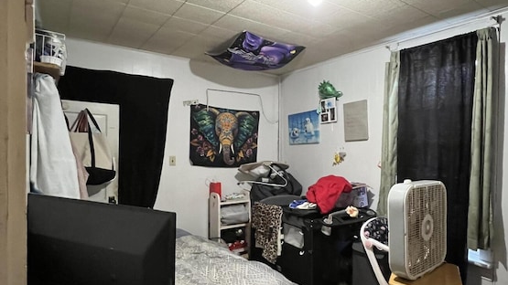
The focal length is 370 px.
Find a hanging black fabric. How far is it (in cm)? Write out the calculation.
Pixel: (439, 127)
Opposite edges: (432, 43), (463, 280)
Apparent size = sqrt((463 - 432)^2 + (280 - 43)^2) = 239 px
Physical size ≈ 192.3 cm
Depth = focal length * physical size / apparent size = 370 * 192.3 / 239 = 297.7 cm
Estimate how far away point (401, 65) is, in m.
3.250
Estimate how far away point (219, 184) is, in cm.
411.6
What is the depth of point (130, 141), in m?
3.673
